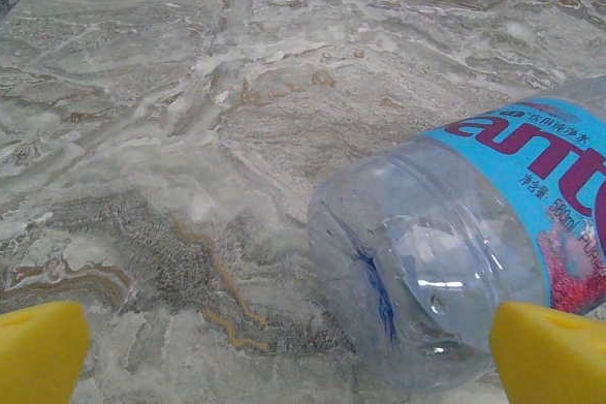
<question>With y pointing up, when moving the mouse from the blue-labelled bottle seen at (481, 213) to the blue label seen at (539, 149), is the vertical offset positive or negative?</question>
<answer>Positive</answer>
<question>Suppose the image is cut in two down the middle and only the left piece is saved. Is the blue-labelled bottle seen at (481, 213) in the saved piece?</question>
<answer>No</answer>
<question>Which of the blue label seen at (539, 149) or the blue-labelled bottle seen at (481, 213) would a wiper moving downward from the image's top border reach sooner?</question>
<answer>The blue label</answer>
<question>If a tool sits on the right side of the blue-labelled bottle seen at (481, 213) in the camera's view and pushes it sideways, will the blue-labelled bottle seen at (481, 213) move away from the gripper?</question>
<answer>No</answer>
